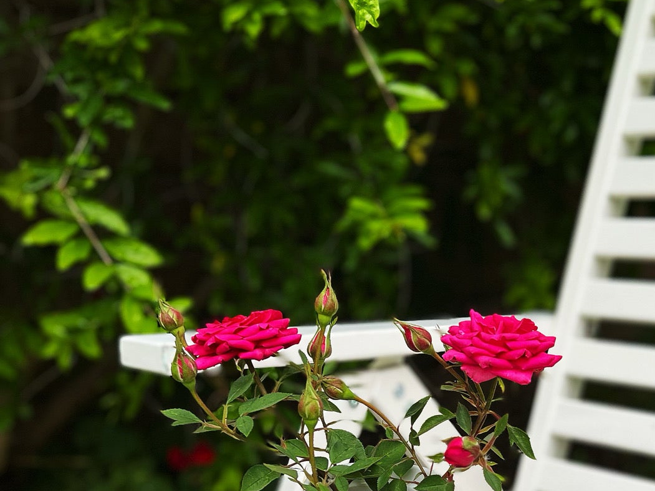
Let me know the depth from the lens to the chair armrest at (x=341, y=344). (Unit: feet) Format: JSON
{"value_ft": 3.7}
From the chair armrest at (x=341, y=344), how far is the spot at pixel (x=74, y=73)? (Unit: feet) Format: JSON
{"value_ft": 1.4}
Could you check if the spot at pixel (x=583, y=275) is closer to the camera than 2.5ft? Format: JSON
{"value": false}
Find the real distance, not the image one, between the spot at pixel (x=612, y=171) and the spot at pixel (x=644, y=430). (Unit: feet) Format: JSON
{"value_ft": 0.9}
